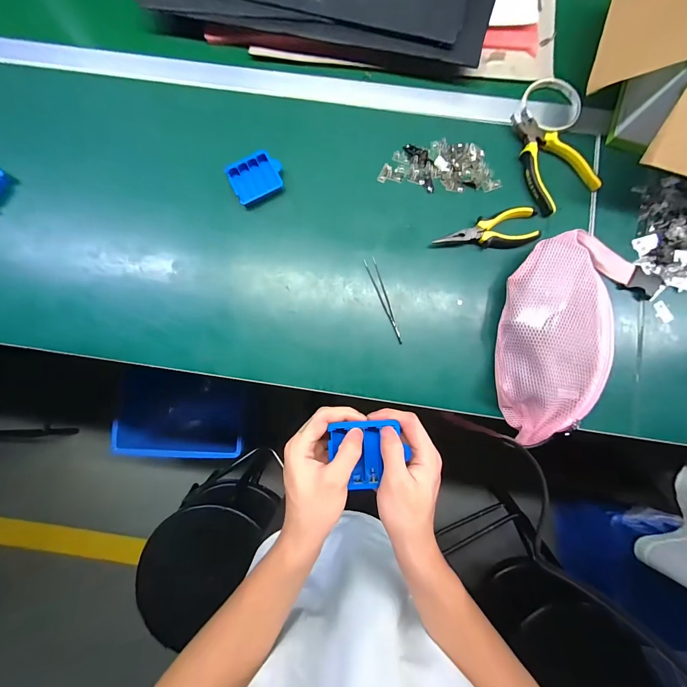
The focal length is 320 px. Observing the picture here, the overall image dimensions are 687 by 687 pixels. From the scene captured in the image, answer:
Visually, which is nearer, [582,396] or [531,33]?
[582,396]

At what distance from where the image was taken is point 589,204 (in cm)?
47.7

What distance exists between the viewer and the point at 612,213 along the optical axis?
1.545ft

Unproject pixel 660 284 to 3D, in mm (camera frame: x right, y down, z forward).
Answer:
(451, -84, 456)

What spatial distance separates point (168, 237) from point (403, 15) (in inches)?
18.52

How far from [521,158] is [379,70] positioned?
26.2 cm

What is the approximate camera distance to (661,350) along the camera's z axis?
45.7cm

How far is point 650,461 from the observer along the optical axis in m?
0.629

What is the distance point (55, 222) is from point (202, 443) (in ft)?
3.708

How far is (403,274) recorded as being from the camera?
1.565 feet

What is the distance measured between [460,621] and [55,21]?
55.98 inches

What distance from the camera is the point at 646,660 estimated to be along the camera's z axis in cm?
66.2

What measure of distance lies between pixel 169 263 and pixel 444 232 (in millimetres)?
416

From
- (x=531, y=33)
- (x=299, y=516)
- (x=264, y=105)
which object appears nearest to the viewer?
(x=299, y=516)

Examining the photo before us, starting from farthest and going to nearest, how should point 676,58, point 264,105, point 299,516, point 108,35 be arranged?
point 108,35 → point 264,105 → point 676,58 → point 299,516

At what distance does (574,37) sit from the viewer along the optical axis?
50.1 cm

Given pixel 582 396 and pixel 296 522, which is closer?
pixel 296 522

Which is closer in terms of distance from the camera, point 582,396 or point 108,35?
point 582,396

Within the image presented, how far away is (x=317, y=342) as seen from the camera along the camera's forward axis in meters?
0.473

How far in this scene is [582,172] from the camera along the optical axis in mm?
470

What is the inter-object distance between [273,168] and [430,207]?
24.2 centimetres

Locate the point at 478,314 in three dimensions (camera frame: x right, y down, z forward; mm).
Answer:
(194, -42, 462)

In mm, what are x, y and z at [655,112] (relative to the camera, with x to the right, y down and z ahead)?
(386, -286, 397)
